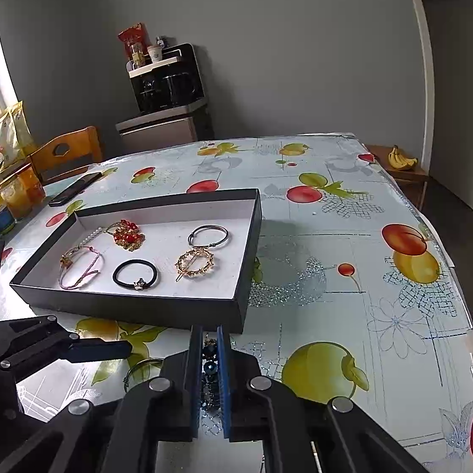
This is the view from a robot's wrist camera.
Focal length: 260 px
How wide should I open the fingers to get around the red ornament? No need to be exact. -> approx. 4cm
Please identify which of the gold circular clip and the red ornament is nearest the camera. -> the gold circular clip
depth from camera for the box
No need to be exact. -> approx. 21cm
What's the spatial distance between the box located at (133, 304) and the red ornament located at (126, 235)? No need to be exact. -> approx. 16cm
